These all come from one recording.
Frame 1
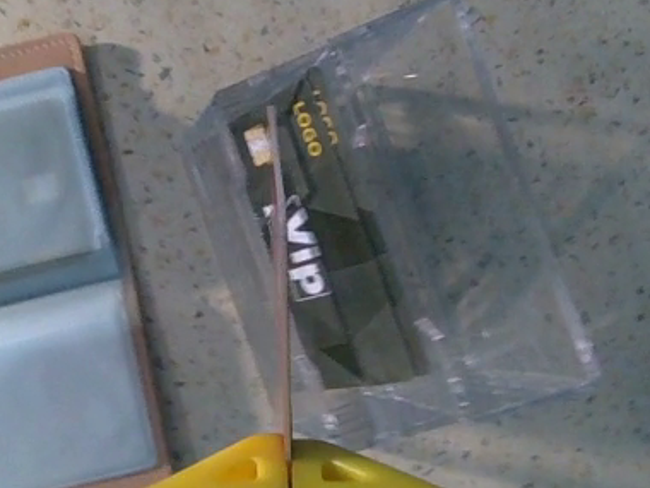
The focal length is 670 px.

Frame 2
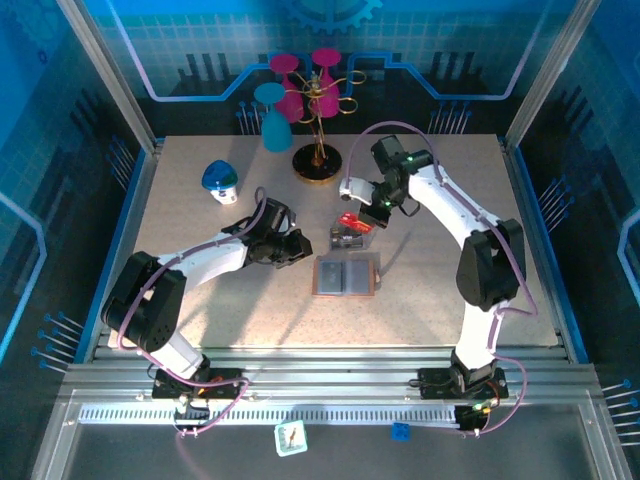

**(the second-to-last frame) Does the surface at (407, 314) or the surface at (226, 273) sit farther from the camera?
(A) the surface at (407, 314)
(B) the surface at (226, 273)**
B

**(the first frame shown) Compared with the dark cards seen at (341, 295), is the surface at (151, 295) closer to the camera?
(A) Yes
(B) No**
B

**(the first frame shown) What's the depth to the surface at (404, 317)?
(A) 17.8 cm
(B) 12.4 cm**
A

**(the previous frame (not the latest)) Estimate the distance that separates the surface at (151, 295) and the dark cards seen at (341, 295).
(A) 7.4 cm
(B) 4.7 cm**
A

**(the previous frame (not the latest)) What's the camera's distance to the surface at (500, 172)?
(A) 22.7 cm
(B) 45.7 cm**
A

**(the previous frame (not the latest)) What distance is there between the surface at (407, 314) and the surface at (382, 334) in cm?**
0.9 cm

